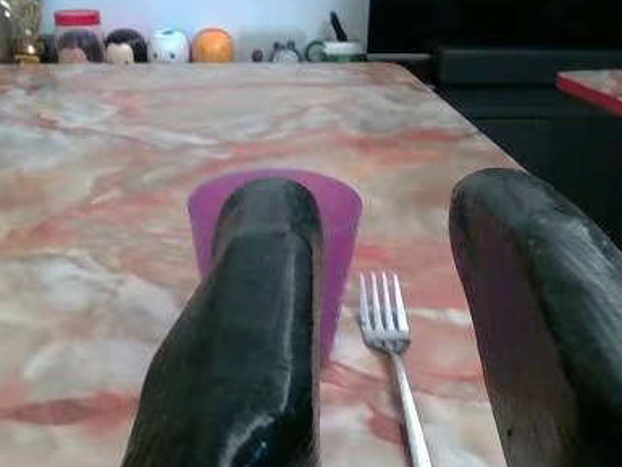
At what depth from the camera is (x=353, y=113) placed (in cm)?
72.1

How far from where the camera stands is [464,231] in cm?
10.1

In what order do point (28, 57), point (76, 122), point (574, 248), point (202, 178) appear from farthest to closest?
point (28, 57), point (76, 122), point (202, 178), point (574, 248)

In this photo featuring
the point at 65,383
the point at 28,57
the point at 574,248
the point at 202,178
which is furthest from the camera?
the point at 28,57

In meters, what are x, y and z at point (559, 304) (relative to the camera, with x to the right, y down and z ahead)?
(0.025, 0.007, 0.066)

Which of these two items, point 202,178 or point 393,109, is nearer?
point 202,178

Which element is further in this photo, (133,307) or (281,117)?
(281,117)

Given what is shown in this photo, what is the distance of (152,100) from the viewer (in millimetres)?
751

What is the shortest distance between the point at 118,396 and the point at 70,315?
7.5cm

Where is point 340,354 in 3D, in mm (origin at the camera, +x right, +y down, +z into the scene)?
(14, 59, 318)

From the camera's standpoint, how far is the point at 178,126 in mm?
660

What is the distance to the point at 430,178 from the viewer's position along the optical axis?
1.780 feet

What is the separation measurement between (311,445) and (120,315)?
0.979 ft

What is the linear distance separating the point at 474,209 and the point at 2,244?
1.274 feet

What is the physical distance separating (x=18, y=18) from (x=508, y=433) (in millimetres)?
1606

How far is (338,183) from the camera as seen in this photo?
0.969 ft

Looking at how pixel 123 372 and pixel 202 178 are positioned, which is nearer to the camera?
pixel 123 372

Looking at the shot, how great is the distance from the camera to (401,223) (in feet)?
1.50

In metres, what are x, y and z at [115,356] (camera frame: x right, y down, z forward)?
(-0.094, 0.059, 0.312)

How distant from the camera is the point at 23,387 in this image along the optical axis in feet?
0.95

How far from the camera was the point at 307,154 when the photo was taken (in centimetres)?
59.1

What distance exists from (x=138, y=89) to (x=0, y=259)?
1.466 ft

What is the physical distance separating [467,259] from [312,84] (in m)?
0.77
